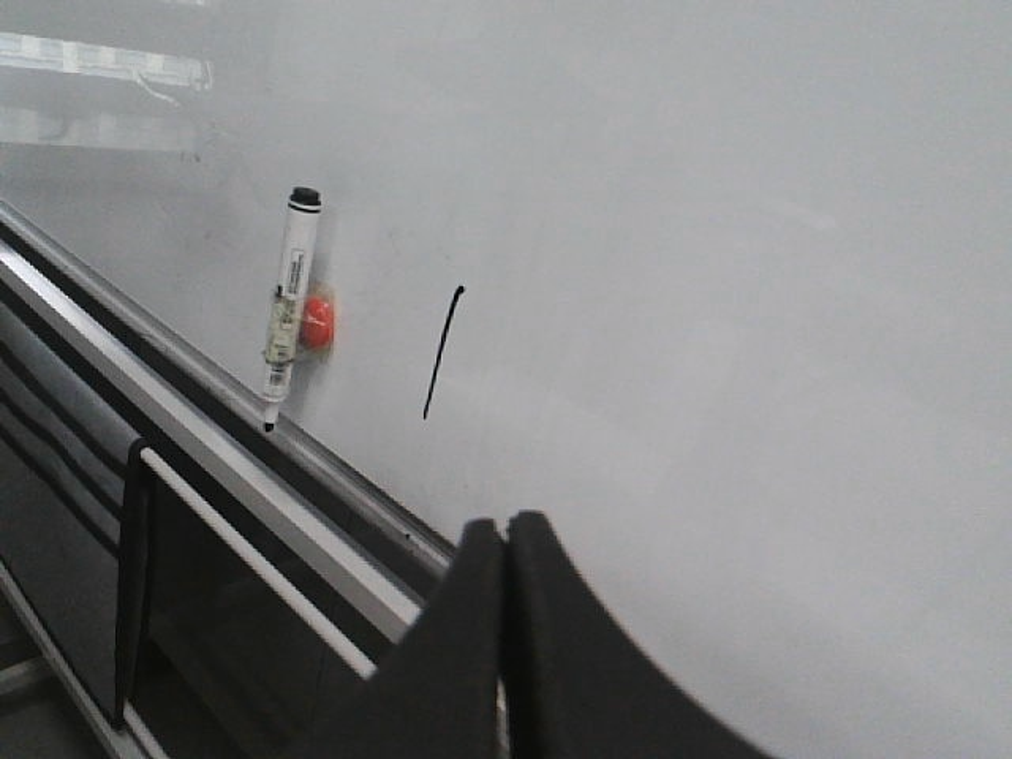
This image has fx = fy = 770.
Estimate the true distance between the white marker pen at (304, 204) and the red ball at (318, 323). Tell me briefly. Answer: Straight-line distance, the white marker pen at (304, 204) to the red ball at (318, 323): 6.2 centimetres.
